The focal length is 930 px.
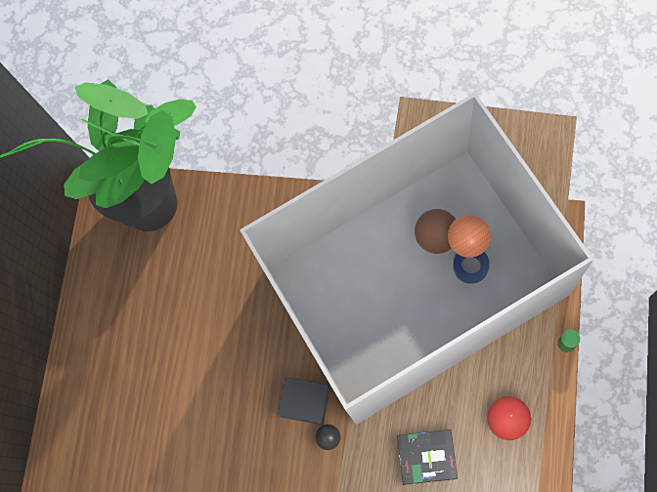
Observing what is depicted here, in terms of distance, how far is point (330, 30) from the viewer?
7.874 ft

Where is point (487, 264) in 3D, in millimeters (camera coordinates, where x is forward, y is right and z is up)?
(1490, 256, -29)

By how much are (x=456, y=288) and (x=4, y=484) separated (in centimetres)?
76.6

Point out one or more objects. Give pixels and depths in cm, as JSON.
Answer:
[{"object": "cylinder", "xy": [568, 341], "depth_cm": 142.2}, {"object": "ball", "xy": [328, 436], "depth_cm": 142.2}]

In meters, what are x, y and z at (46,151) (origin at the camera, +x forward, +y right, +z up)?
(1.469, -0.444, 0.149)

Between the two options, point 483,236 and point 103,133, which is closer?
point 103,133

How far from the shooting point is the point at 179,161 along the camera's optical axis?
2.339m

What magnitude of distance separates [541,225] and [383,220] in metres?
0.273

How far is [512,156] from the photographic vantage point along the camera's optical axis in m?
1.344

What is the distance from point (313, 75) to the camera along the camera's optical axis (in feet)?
7.774

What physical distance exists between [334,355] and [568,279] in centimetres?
39.7

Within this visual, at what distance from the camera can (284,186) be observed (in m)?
1.585

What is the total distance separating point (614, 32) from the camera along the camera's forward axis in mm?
2322

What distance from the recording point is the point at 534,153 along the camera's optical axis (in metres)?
1.557

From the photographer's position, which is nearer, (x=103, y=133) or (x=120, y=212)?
(x=103, y=133)

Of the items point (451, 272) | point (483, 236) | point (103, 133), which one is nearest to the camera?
point (103, 133)

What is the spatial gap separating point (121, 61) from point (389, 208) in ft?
3.839

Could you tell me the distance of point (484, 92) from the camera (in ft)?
7.584
